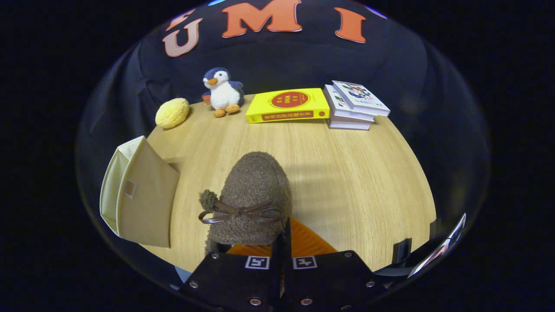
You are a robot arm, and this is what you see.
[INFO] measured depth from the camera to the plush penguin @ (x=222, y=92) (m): 0.43
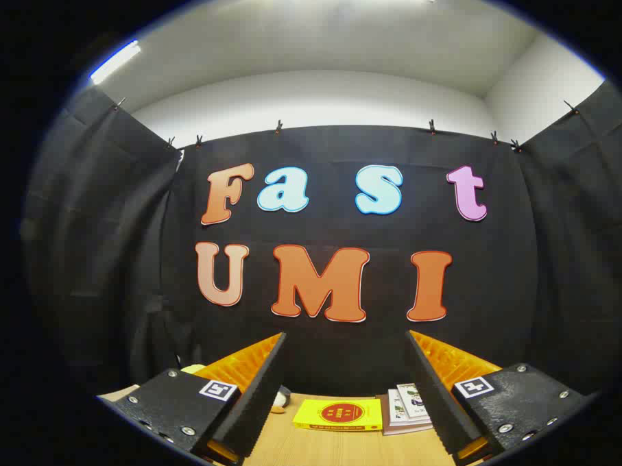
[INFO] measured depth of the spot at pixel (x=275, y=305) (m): 0.83
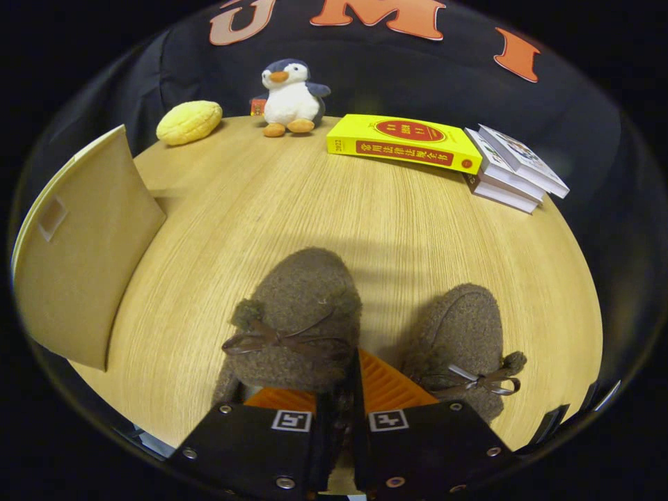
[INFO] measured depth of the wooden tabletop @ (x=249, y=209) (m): 0.27
